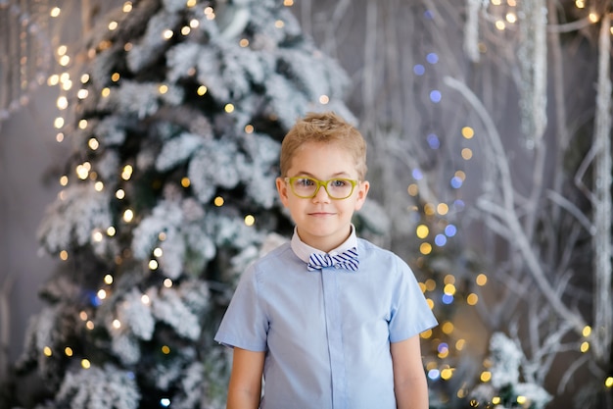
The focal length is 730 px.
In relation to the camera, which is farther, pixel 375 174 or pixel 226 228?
pixel 375 174

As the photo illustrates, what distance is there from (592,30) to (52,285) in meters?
2.56

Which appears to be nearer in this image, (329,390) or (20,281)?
(329,390)

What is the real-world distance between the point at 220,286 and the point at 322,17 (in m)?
1.28

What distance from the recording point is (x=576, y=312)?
10.5ft

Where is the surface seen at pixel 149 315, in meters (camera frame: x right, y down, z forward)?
(-0.57, 0.40, 2.63)

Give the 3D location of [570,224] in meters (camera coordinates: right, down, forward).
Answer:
(1.16, 0.09, 3.20)

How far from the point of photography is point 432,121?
10.7 feet

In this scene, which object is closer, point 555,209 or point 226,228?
point 226,228

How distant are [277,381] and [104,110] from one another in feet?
5.27

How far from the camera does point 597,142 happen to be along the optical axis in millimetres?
3123

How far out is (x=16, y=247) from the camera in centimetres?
334

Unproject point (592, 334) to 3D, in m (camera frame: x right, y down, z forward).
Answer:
(1.24, 0.56, 3.14)

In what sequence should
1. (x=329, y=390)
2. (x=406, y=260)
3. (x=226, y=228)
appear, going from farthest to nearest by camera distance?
(x=406, y=260) → (x=226, y=228) → (x=329, y=390)

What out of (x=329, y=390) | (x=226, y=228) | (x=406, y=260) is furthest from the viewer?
(x=406, y=260)

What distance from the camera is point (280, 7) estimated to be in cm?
289

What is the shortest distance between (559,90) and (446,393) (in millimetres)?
1415

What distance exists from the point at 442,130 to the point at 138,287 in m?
1.50

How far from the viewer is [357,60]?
3244 millimetres

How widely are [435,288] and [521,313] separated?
16.5 inches

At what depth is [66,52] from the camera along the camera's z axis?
3225 mm

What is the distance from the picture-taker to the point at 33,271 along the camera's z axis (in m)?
3.33

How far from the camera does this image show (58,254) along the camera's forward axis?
9.47 ft
